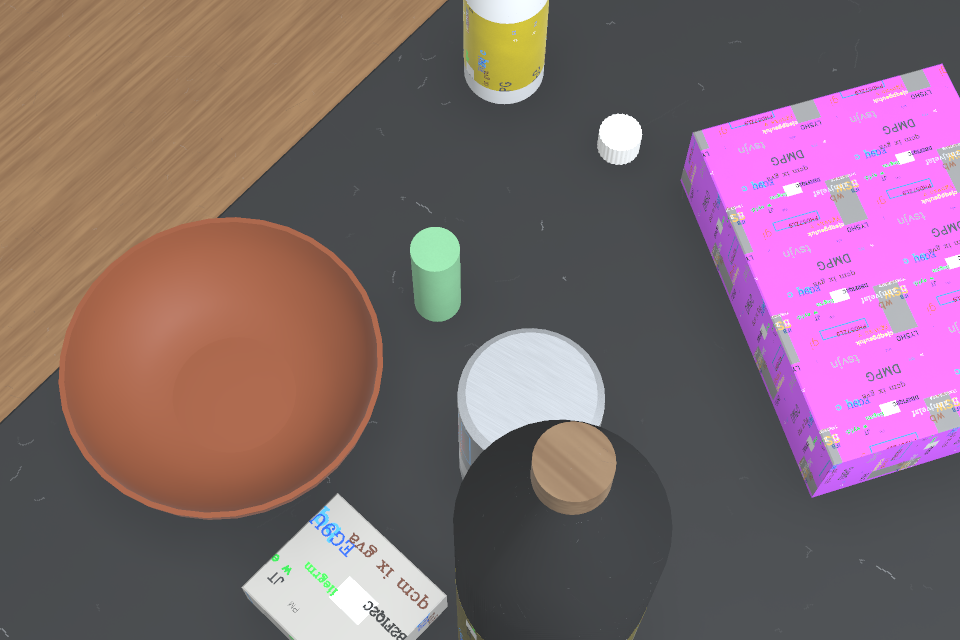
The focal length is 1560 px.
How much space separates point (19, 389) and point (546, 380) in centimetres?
115.4

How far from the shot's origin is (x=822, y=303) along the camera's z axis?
855 millimetres

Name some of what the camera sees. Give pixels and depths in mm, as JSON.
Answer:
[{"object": "bottle", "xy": [558, 536], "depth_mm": 576}, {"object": "bowl", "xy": [221, 368], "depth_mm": 898}]

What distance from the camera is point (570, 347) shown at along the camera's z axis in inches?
31.08

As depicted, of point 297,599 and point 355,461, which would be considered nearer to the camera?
point 297,599

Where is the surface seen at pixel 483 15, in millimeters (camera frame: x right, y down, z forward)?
(2, -174, 892)

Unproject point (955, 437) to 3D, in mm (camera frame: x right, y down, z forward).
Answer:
(258, 64, 847)

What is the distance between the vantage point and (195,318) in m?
0.907

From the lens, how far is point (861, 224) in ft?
2.868

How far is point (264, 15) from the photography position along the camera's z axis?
1.993m

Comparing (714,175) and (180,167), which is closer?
(714,175)

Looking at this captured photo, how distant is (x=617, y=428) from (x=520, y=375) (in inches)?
4.92

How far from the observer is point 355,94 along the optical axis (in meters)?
0.976

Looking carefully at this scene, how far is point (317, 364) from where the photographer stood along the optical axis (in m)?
0.896

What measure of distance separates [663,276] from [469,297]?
0.116 meters

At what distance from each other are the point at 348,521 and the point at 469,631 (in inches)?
5.93

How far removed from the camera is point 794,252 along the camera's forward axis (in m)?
0.867

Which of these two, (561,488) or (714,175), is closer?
(561,488)
